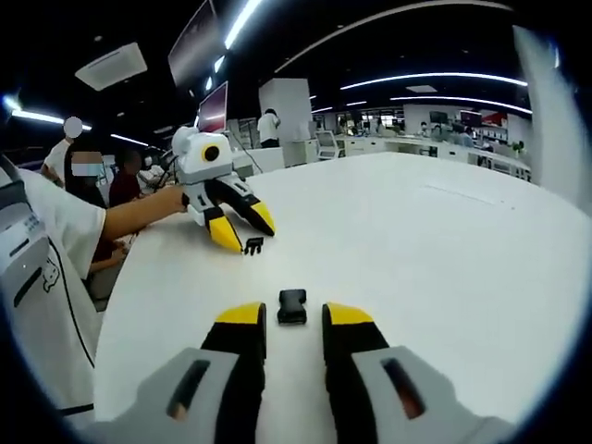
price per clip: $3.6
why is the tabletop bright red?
it's not red, it's white
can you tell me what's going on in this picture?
a gripper with yellow-tipped fingers is over a white table with small black plastic pieces on it, while another similar gripper reaches in from the left in a big office-like room.
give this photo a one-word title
gripping
Range to the pillar at (282, 106) in centimetres? Spell it out.
Four hundred thirty-five centimetres.
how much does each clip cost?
$3.6 per clip
